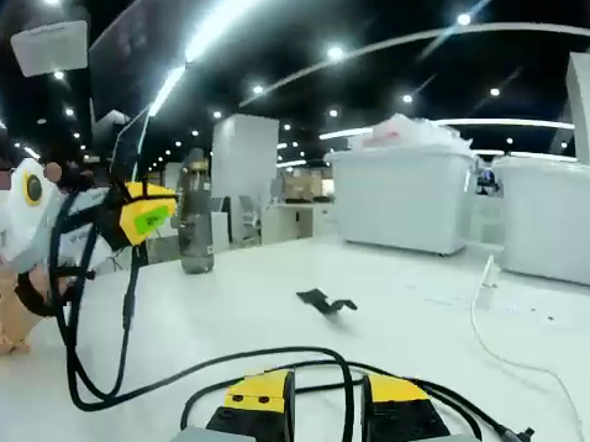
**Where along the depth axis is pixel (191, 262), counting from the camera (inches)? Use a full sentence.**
Along the camera's viewing axis, pixel (191, 262) is 19.4 in out.

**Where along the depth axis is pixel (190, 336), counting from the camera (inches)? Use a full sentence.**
Along the camera's viewing axis, pixel (190, 336) is 10.0 in out.

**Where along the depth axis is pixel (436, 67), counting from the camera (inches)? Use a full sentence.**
Along the camera's viewing axis, pixel (436, 67) is 114.1 in out.

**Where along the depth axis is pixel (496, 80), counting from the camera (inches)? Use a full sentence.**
Along the camera's viewing axis, pixel (496, 80) is 102.6 in out.

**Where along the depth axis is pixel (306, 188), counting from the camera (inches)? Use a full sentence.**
Along the camera's viewing axis, pixel (306, 188) is 176.5 in out.

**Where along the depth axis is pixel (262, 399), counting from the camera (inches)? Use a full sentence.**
Along the camera's viewing axis, pixel (262, 399) is 2.8 in out.

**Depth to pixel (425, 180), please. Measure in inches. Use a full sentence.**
Looking through the camera, pixel (425, 180) is about 22.3 in away.

